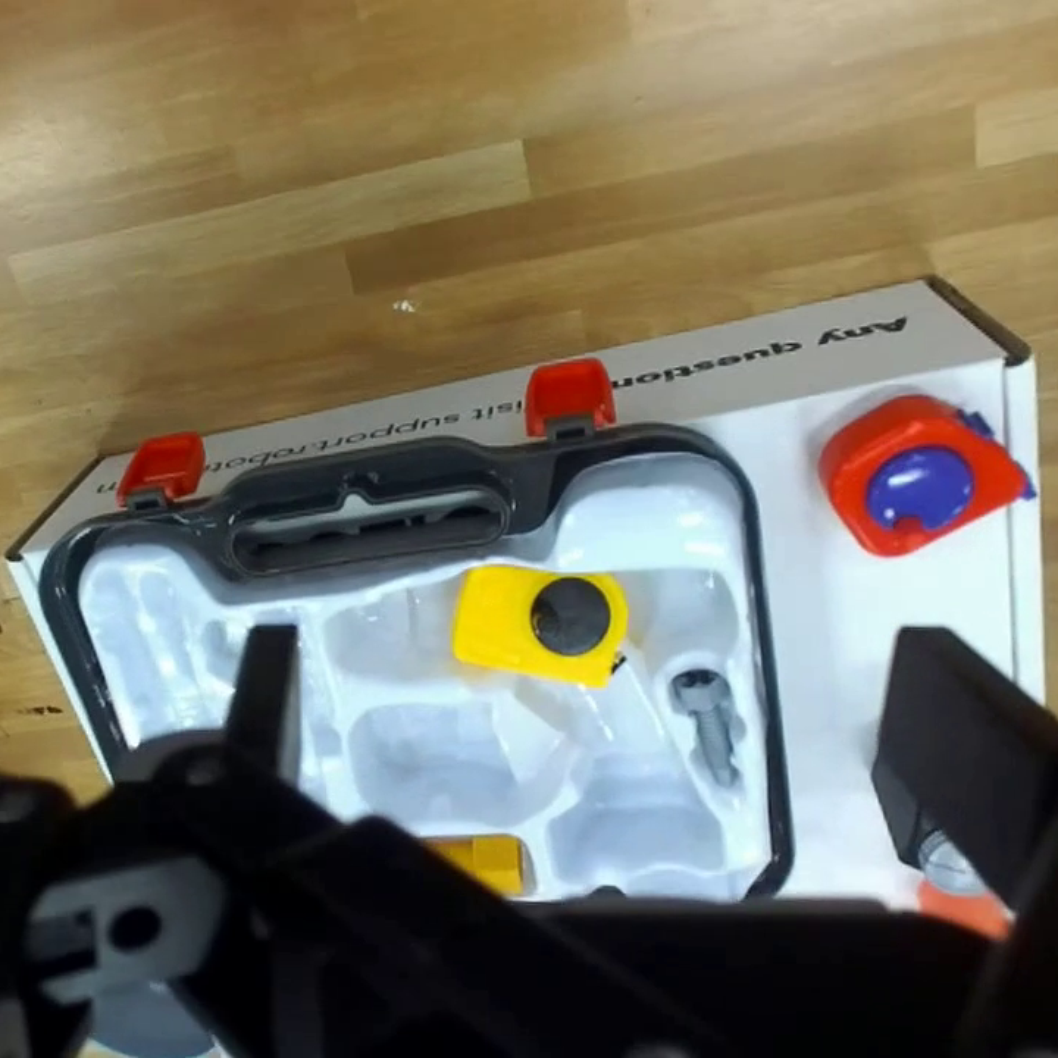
(1) How wide should I open the fingers to get around the yellow toy at pixel (x=537, y=619)?
Solution: 41 millimetres
(2) The yellow toy at pixel (x=537, y=619) — how long is it?
Solution: 64 millimetres
